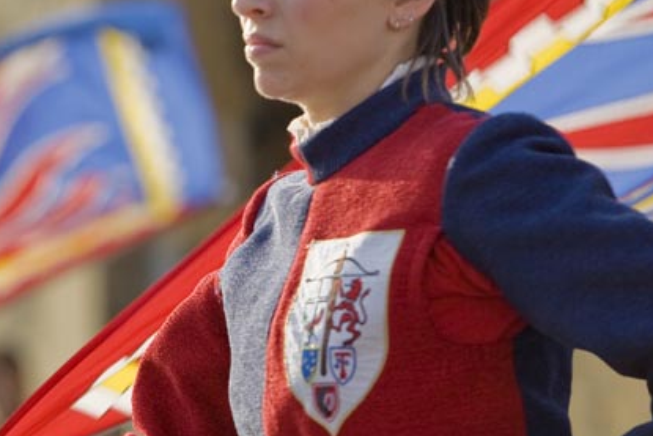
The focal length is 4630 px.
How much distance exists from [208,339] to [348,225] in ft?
1.58

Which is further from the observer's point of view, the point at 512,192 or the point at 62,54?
the point at 62,54

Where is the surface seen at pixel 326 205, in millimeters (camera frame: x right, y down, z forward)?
(0, -12, 4295)

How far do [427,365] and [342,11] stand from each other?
45cm

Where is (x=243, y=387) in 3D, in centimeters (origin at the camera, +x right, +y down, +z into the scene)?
(-8, 16, 438)

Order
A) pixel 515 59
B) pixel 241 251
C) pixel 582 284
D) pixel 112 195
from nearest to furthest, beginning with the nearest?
pixel 582 284 < pixel 241 251 < pixel 515 59 < pixel 112 195

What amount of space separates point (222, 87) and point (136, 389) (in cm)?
1361

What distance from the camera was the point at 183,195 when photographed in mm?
13096

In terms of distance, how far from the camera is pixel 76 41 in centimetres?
1401

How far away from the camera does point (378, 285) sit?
4.05 m

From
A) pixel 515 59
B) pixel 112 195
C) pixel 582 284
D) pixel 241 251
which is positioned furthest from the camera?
pixel 112 195

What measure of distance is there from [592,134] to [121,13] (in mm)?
8117

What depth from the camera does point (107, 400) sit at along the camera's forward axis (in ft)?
18.3

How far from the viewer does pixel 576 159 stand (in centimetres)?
405

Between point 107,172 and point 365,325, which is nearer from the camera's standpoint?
point 365,325

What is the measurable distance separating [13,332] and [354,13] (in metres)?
14.7

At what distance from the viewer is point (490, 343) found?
4047mm

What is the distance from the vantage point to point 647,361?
3811 millimetres

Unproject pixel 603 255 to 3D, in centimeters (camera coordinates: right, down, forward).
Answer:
(23, 3, 385)

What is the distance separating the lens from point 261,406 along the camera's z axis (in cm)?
428

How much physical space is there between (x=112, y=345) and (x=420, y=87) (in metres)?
1.32

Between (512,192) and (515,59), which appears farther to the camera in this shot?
(515,59)

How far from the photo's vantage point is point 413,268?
402cm
